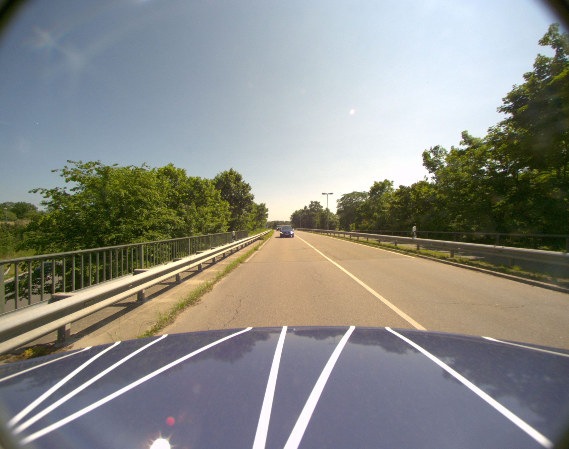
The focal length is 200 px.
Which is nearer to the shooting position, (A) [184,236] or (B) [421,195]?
(A) [184,236]

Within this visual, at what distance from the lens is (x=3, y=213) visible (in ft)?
119

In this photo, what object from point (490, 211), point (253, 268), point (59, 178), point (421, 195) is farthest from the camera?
point (421, 195)

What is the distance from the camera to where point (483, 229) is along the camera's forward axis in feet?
37.4

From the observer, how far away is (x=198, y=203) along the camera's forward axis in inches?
634

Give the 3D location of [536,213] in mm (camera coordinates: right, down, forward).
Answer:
(11161, -600, 8876)

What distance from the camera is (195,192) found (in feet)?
49.3

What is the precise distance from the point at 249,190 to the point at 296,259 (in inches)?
718

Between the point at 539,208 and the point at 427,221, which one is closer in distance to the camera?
the point at 539,208

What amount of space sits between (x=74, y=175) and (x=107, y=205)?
7.30ft

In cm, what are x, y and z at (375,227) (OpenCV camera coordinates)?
(1130, 14, 2506)

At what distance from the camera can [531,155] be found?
8.58 metres

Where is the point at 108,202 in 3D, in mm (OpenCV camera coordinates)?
(-9353, -1282, 10556)

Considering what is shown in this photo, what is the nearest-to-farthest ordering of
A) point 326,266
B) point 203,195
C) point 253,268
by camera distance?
point 253,268 < point 326,266 < point 203,195

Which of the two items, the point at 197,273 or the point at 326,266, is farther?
the point at 326,266

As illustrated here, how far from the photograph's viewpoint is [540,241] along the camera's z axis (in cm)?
835

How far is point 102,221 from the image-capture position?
10.6 metres

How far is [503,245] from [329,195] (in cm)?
2096

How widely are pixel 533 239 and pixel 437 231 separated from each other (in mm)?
5296

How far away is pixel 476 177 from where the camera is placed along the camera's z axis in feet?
38.6

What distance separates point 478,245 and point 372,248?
5.68 m

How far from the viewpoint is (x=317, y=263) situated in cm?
924

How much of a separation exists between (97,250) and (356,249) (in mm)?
13948
